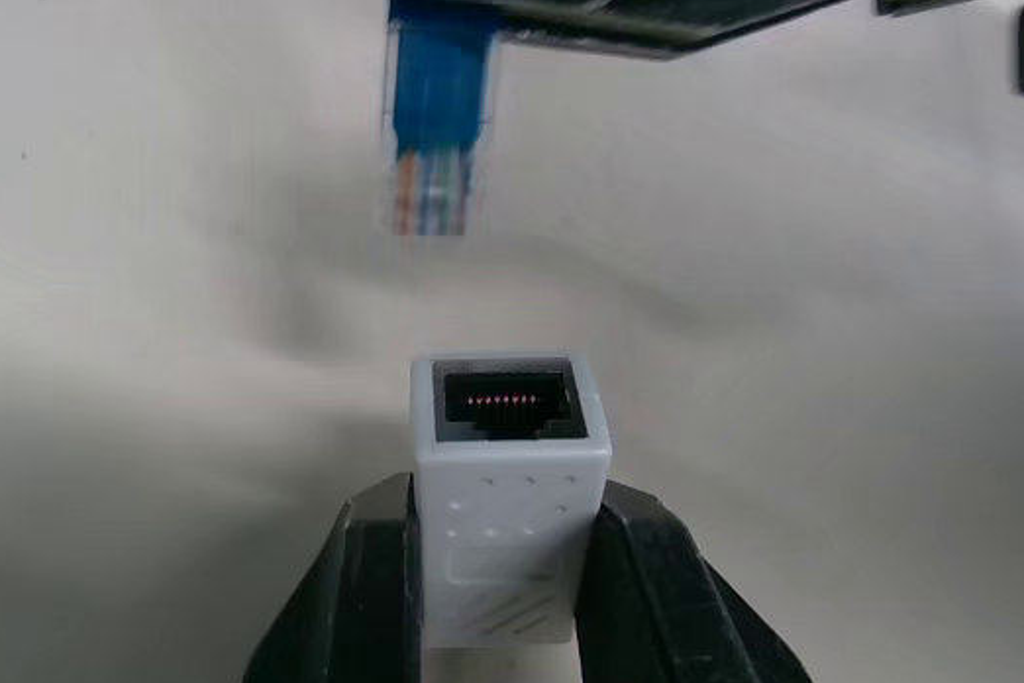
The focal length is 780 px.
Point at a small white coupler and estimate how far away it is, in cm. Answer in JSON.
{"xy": [509, 499], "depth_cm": 8.3}
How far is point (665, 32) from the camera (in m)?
0.077
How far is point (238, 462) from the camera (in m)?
0.121
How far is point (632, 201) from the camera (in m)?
0.152
